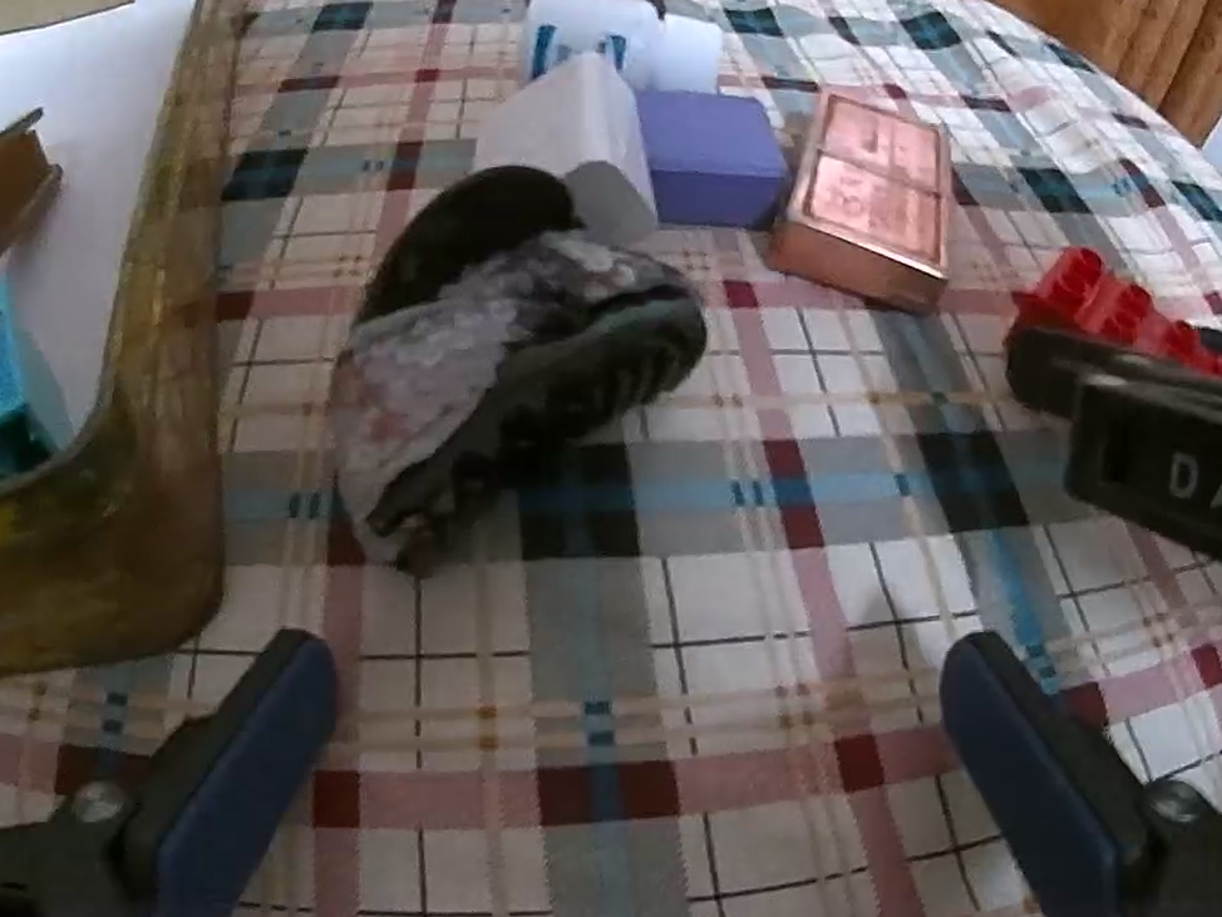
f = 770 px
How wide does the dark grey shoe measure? Approximately 1.8 inches.
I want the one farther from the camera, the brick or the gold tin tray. The brick.
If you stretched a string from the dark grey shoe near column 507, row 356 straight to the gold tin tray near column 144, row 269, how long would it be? roughly 2.3 inches
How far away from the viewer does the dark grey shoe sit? It's 4.6 inches away.
